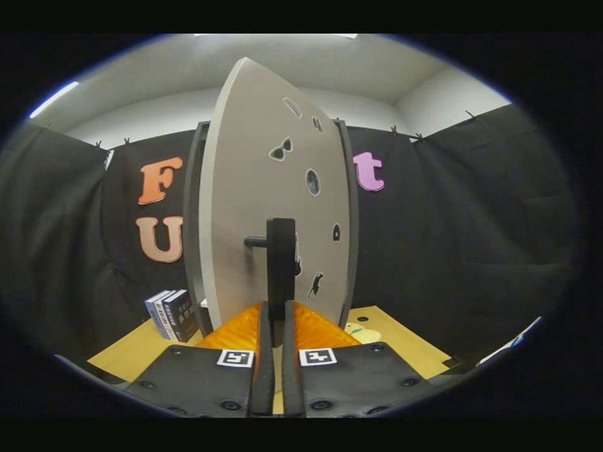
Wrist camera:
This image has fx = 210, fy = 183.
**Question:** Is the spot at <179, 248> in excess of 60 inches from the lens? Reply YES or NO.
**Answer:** NO

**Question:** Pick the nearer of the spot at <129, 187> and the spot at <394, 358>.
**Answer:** The spot at <394, 358>

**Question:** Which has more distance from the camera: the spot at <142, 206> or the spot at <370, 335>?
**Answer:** The spot at <142, 206>

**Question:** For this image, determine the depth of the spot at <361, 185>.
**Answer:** 40.4 inches

